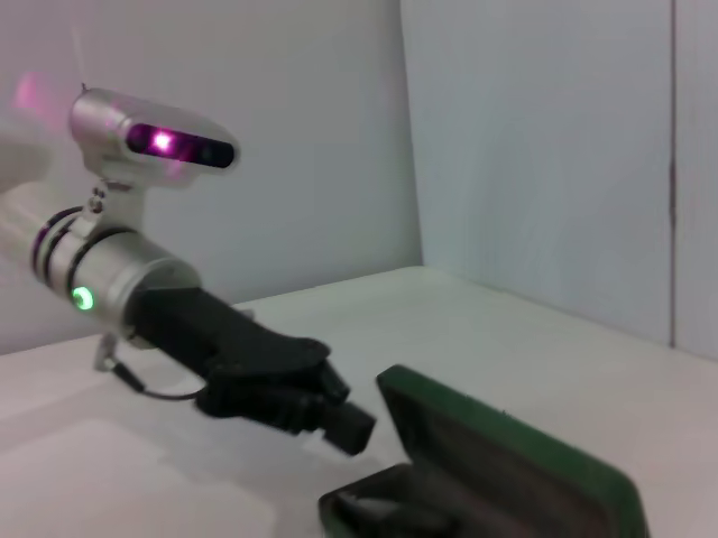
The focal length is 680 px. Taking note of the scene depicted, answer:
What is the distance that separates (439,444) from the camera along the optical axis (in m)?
0.357

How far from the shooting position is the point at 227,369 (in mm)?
333

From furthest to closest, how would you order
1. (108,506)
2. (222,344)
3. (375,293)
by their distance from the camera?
(375,293) → (108,506) → (222,344)

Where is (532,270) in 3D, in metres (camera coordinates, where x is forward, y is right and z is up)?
(0.737, 0.179, 0.000)

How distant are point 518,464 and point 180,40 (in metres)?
0.622

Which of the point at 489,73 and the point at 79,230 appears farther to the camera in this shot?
the point at 489,73

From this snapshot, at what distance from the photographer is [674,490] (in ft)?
1.346

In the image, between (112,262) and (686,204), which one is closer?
(112,262)

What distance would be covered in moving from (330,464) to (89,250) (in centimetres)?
21.2

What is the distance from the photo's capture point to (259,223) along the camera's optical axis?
33.32 inches

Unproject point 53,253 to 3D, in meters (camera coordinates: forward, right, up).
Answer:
(0.396, -0.181, 0.010)

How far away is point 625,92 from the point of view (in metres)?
0.568

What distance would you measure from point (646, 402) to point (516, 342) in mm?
157

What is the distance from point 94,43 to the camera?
2.330 ft

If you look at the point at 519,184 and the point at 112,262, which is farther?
the point at 519,184

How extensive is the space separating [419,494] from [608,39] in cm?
40.9

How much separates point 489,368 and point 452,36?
1.272 feet

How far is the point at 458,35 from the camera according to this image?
757mm

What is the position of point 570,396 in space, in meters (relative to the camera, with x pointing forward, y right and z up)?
(0.540, 0.161, -0.099)

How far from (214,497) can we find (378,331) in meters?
0.307

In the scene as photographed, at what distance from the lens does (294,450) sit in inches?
19.34

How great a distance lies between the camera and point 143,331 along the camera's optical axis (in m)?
0.378

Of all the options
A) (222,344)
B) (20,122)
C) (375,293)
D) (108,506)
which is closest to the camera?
(222,344)
